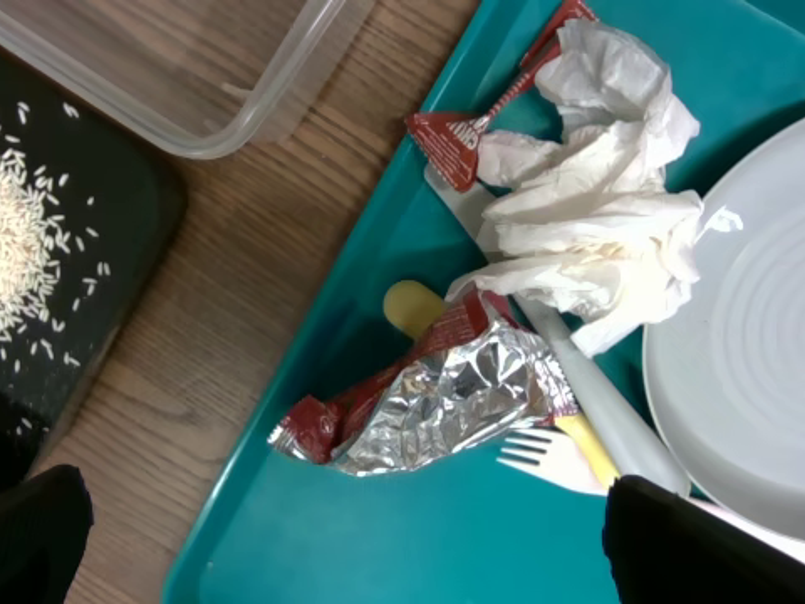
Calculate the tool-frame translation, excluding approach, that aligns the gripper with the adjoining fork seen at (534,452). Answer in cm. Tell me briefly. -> You'd move 8.5 cm to the right and 9.9 cm down.
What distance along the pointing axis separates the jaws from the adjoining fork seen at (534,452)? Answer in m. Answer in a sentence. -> In the pointing direction, the distance still to close between the jaws and the adjoining fork seen at (534,452) is 0.123 m.
